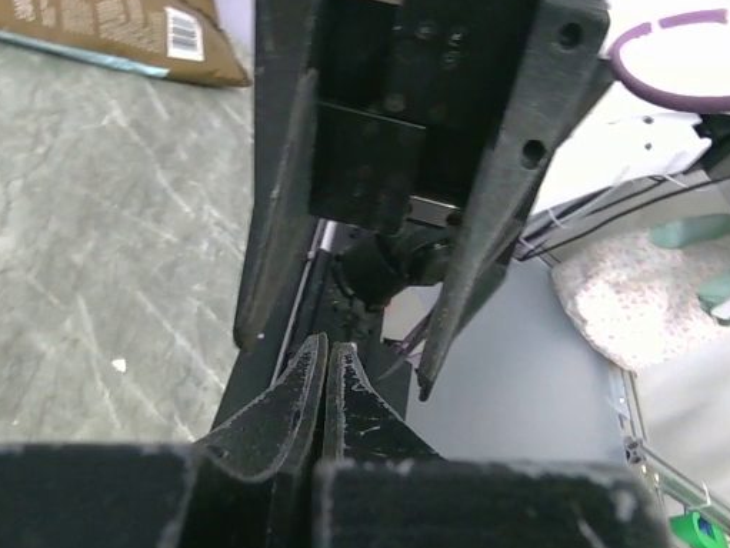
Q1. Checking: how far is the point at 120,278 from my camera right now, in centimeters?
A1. 38.9 centimeters

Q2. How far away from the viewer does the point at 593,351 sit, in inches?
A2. 32.5 inches

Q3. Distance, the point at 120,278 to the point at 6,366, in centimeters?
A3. 9.7 centimeters

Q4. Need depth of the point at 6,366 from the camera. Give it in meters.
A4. 0.313 meters

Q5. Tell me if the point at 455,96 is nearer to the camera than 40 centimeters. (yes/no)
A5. yes

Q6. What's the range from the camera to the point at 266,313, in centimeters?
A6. 17.9 centimeters

